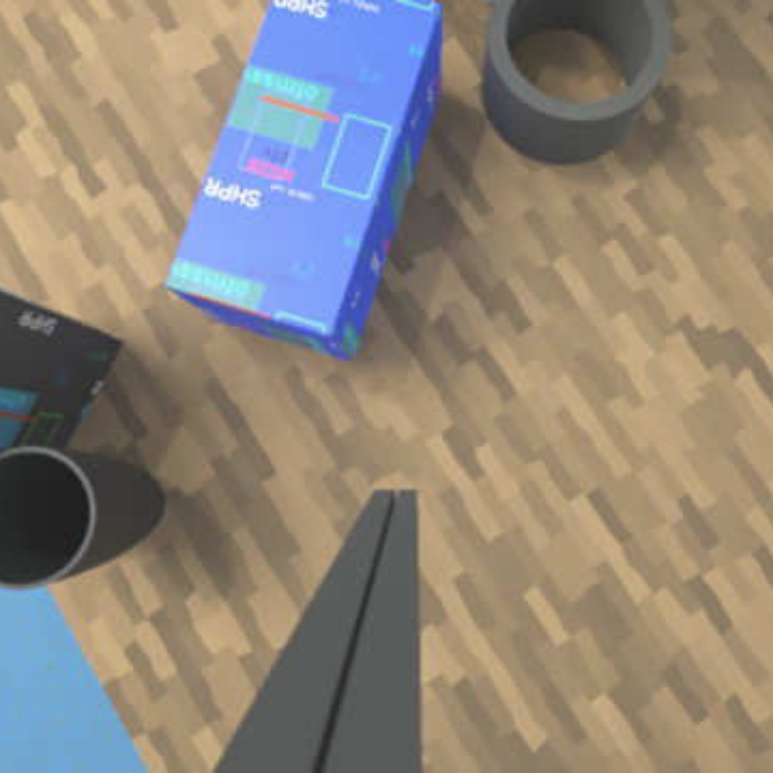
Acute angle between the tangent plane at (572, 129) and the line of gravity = 1 deg
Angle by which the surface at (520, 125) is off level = 90 deg
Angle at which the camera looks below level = 81 deg
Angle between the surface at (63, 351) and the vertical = 0 deg
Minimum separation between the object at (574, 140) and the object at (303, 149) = 2.3 cm
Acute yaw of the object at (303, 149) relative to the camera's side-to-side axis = 72 deg
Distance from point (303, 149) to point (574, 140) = 14.4 cm
